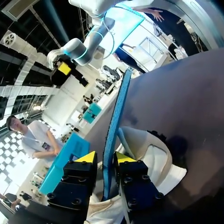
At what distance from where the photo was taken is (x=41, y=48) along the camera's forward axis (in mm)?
3646

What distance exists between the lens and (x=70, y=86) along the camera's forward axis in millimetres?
6475

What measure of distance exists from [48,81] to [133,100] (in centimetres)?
796.3

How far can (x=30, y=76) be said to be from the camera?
13.959 feet

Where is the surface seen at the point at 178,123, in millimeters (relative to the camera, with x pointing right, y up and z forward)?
(143, -23, 174)

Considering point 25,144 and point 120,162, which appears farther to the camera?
point 25,144

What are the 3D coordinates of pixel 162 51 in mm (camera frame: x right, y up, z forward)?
(1685, 1970, 2474)

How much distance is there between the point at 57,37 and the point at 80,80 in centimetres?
605.7

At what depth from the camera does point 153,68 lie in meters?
2.480

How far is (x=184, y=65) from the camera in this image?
0.262 metres

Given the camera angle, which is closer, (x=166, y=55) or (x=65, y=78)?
(x=65, y=78)

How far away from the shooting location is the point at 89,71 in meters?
6.075

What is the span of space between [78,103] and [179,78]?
6.832 m

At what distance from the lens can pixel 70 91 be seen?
21.427ft

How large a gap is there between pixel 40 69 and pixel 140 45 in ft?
20.070

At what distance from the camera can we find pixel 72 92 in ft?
21.503

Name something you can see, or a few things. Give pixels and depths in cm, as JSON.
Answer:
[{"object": "sneaker", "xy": [155, 160], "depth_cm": 9.5}]

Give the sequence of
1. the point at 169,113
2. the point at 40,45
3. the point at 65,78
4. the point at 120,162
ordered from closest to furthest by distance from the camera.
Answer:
1. the point at 120,162
2. the point at 169,113
3. the point at 65,78
4. the point at 40,45
